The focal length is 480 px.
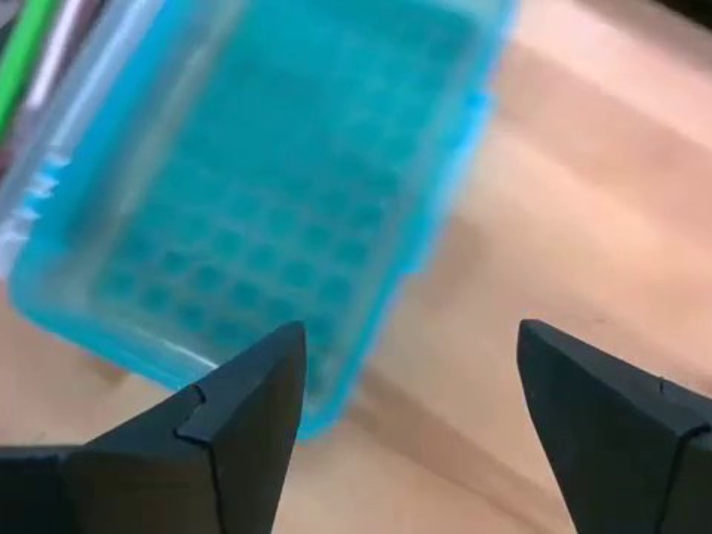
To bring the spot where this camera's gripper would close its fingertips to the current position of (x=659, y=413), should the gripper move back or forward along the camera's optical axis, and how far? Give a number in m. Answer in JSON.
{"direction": "back", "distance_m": 0.045}

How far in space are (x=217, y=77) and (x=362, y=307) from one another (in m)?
0.12

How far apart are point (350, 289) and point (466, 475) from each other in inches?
3.41

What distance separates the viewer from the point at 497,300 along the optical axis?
199 mm

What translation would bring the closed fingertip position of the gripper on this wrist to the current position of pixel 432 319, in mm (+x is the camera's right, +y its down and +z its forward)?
(16, 3, 91)

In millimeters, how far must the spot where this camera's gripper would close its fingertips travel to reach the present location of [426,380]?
91

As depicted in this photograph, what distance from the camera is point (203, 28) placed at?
8.72 inches

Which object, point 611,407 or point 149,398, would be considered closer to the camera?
point 611,407

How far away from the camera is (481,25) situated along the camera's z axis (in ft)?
0.71

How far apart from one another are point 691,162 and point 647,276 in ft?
0.19

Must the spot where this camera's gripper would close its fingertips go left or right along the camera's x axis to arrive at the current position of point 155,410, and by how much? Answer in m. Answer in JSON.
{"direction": "left", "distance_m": 0.043}

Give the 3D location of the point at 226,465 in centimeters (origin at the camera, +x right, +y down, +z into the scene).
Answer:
(-1.7, 2.5, 6.2)

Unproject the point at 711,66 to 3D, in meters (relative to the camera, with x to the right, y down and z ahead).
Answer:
(0.164, -0.093, 0.213)

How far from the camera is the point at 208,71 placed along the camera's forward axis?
22.3cm

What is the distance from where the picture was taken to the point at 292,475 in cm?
18.8

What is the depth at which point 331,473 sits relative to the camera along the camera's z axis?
0.618ft

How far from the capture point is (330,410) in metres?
0.18

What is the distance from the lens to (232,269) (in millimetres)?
207

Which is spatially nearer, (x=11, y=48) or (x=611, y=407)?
(x=611, y=407)

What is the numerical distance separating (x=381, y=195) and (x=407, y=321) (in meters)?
0.06

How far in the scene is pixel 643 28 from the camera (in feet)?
0.72

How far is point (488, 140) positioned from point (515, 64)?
1.59 inches

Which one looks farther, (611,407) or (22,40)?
(22,40)

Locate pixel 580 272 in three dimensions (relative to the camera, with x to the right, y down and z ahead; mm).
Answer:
(95, 2, 198)

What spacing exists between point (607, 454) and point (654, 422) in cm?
1.3
